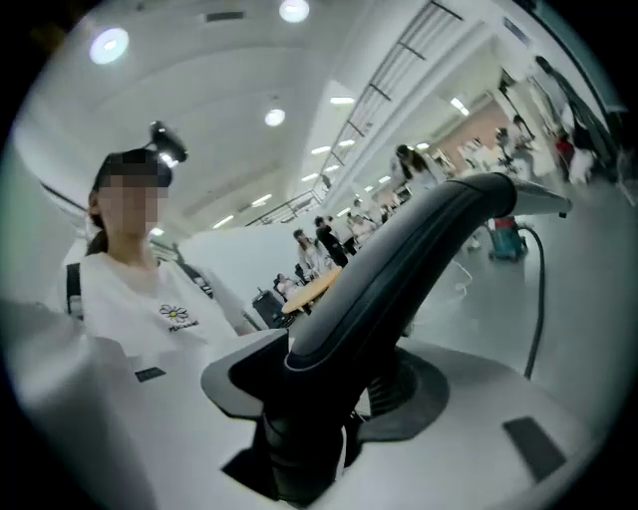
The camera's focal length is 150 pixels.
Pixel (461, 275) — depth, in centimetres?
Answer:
135.2 centimetres
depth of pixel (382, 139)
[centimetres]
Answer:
311.6 centimetres
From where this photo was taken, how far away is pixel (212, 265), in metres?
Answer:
3.712 metres
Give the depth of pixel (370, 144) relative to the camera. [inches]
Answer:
134.9 inches
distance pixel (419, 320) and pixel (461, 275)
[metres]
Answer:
0.714 metres
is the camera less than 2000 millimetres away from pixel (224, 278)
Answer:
Nope
